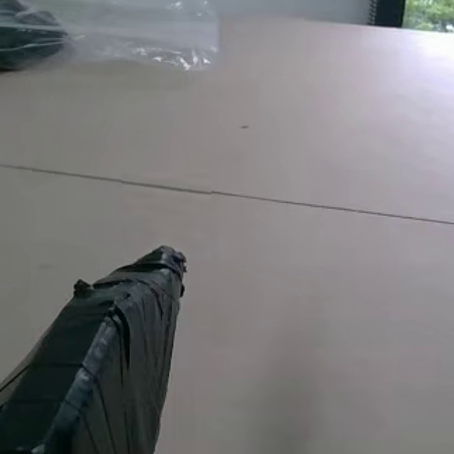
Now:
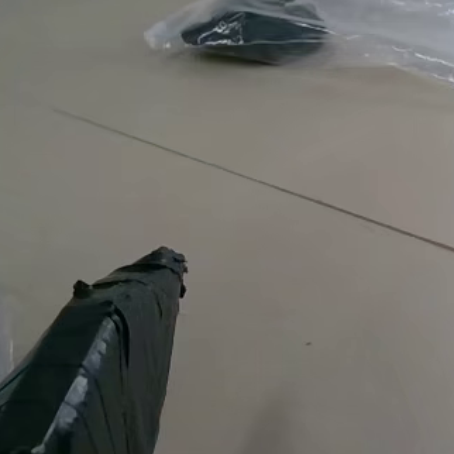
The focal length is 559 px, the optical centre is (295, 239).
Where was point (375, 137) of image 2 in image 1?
[108, 119]
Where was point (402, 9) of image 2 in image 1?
[126, 6]
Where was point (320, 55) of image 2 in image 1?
[56, 56]
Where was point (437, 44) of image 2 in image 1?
[159, 34]
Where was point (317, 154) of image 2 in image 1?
[57, 140]
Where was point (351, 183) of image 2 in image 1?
[86, 159]
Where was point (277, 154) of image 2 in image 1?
[20, 146]
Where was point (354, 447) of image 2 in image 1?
hidden
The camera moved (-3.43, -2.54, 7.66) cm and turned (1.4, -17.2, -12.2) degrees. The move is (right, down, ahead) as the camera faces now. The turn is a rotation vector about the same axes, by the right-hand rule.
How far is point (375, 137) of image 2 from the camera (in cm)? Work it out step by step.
Match in image 1: (108, 119)
Lens distortion: small
Without the rotation = (108, 119) rotated by (-1.4, 17.2, 12.2) degrees = (308, 121)
Disparity in x = 308 - 375 = -67 px
Pixels from centre = 308 - 295 = 13 px
Depth = (focal length · move right - pixels from centre · move ahead) / disparity = (559 · (-3.43) - 13 · 7.66) / (-67) = (-1917.37 - 99.58) / (-67) = -2016.95 / (-67) = 30.1 cm
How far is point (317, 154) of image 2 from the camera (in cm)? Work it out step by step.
Match in image 1: (57, 140)
Lens distortion: small
Without the rotation = (57, 140) rotated by (-1.4, 17.2, 12.2) degrees = (259, 133)
Disparity in x = 259 - 317 = -58 px
Pixels from centre = 259 - 295 = -36 px
Depth = (focal length · move right - pixels from centre · move ahead) / disparity = (559 · (-3.43) - (-36) · 7.66) / (-58) = (-1917.37 - (-275.76)) / (-58) = -1641.61 / (-58) = 28.3 cm
